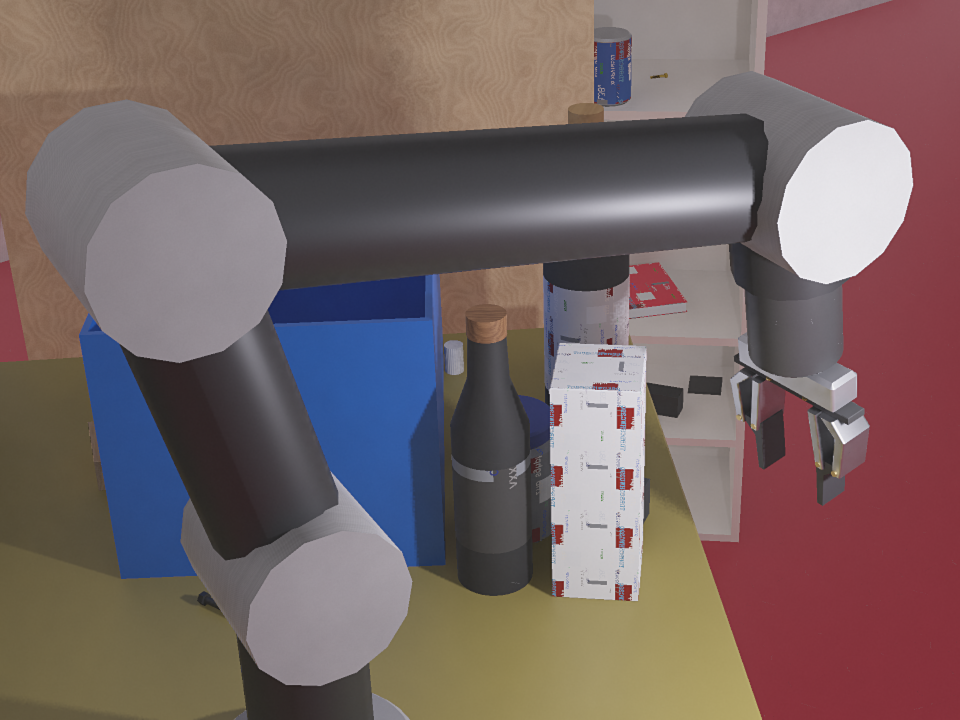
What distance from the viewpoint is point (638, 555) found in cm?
118.9

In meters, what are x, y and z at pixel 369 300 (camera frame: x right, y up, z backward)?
(-0.110, 0.059, -1.563)

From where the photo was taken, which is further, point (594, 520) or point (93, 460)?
point (93, 460)

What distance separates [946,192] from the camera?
422.0cm

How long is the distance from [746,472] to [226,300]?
234.3cm

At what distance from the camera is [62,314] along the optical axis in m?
1.920

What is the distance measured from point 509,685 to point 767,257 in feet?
1.205

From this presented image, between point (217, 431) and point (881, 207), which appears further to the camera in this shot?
point (881, 207)

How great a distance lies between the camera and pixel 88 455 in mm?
1428

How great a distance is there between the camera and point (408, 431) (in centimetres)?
120.0

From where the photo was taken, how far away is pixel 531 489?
124.9 centimetres

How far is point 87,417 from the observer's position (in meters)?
1.489

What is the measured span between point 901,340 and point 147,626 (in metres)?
2.588

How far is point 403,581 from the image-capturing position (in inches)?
36.52

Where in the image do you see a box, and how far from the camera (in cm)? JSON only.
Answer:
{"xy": [597, 470], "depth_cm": 115.8}

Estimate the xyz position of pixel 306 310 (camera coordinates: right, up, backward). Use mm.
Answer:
(-173, 49, -1566)

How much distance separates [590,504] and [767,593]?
5.260 ft

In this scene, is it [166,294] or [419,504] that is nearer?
[166,294]
